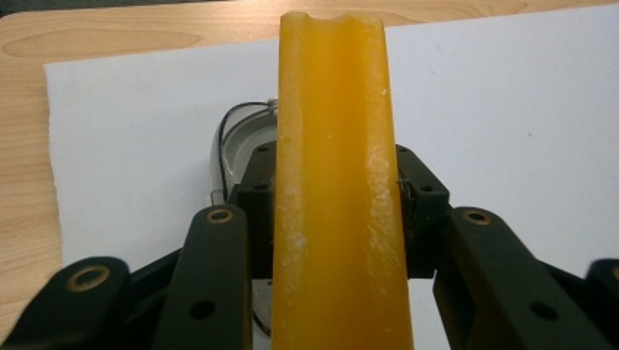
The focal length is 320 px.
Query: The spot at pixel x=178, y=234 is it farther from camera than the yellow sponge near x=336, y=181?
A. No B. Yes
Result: B
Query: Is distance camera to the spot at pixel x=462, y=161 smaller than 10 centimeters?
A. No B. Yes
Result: A
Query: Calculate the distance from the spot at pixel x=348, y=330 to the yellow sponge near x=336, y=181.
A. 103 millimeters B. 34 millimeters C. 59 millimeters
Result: B
